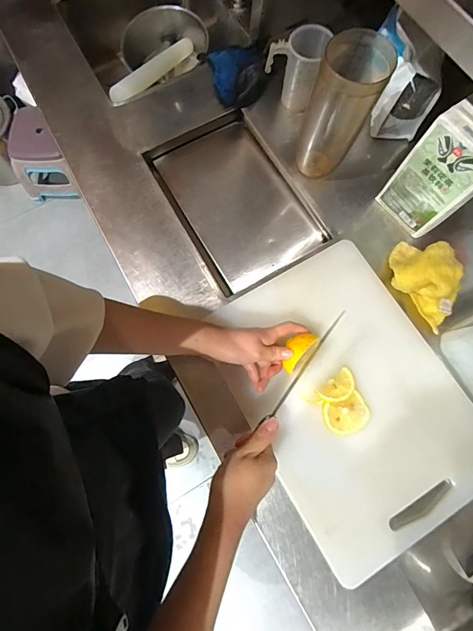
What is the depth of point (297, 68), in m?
0.628
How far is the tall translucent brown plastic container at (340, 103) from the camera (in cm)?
56.2
